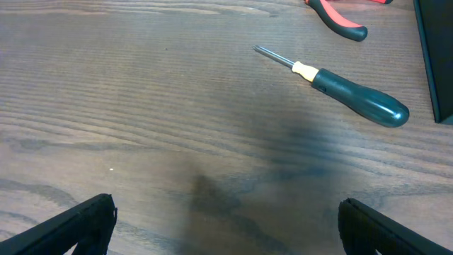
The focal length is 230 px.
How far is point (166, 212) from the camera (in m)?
0.177
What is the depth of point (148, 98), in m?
0.232
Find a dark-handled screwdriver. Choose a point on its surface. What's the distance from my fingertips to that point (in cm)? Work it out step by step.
Where the fingertips would meet: at (226, 209), depth: about 9.5 cm
Dark-handled screwdriver: at (354, 99), depth: about 18.7 cm
Ahead = object depth - fingertip depth = 18.7 - 9.5 = 9.2 cm
Right of the fingertips: about 10.4 cm
Down from the fingertips: about -5.7 cm
Straight-line distance = sqrt(ahead^2 + right^2 + down^2) = sqrt(9.2^2 + 10.4^2 + (-5.7)^2) = 15.0 cm
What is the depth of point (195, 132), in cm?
20.6
